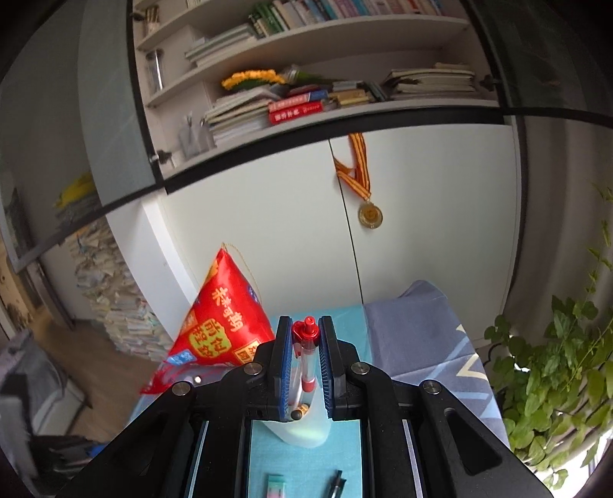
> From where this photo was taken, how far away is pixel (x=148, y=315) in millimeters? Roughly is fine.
950 mm or so.
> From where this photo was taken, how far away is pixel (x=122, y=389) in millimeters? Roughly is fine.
984 mm or so.
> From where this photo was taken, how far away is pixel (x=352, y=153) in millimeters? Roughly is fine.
495 mm or so.
